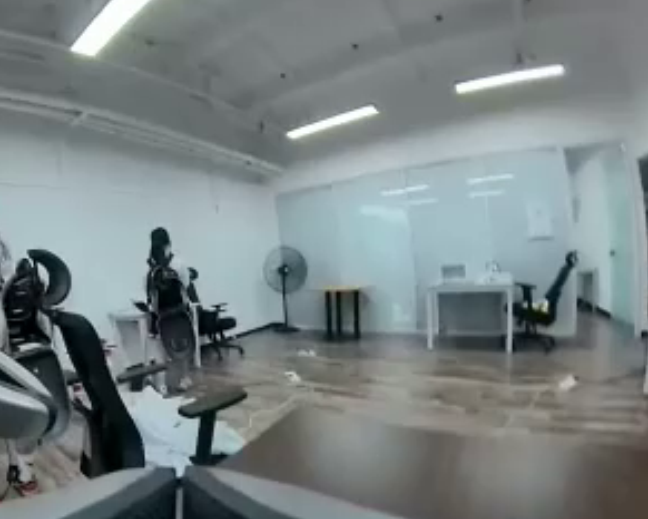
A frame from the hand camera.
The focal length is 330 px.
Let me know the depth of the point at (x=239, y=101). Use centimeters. around 484.2cm
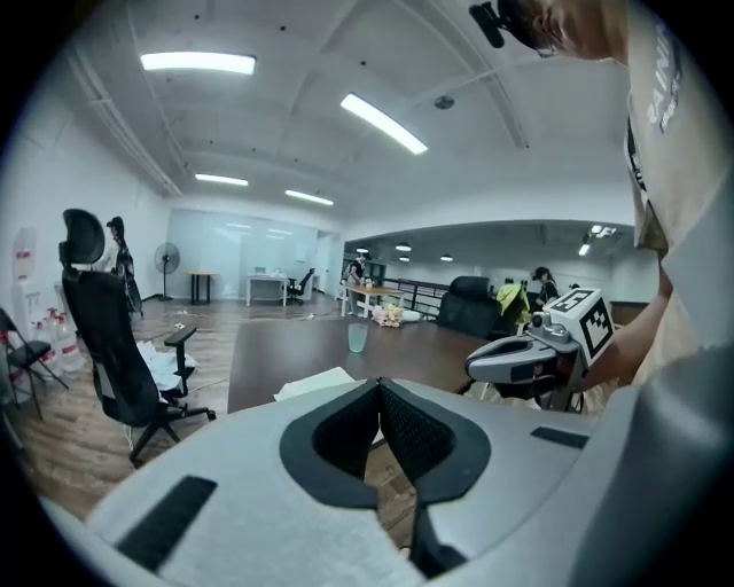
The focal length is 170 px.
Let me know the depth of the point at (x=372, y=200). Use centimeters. around 446.4cm
